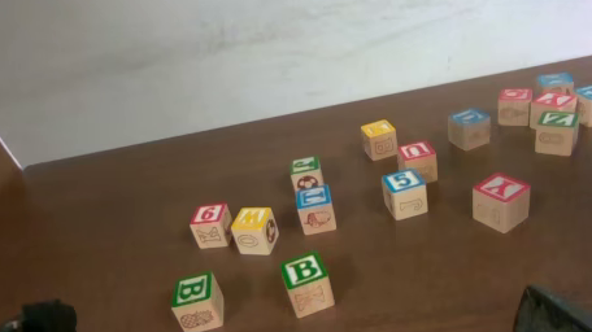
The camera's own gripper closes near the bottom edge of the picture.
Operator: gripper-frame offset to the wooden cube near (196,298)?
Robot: Left: 0.062 meters; down: 0.145 meters; forward: 0.161 meters.
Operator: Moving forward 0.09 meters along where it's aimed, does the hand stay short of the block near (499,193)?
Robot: Yes.
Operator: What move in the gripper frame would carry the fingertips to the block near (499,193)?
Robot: Right: 0.167 meters; down: 0.086 meters; forward: 0.212 meters.
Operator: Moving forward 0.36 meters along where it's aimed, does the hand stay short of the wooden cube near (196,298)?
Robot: No.
